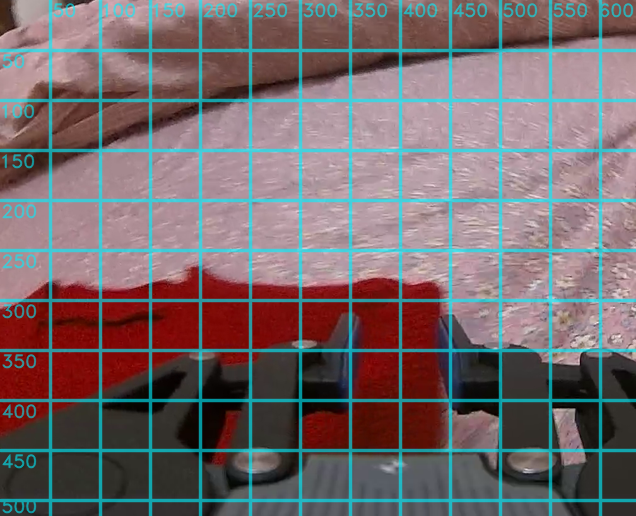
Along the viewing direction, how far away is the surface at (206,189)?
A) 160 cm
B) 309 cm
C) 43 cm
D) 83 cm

C) 43 cm

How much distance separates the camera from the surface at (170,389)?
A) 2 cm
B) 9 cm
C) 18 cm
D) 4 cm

B) 9 cm

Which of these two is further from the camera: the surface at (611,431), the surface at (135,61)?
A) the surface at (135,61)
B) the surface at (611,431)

A) the surface at (135,61)

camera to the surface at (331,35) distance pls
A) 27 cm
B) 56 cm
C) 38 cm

B) 56 cm

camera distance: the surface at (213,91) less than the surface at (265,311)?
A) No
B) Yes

A) No

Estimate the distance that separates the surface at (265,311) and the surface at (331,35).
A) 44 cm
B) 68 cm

A) 44 cm

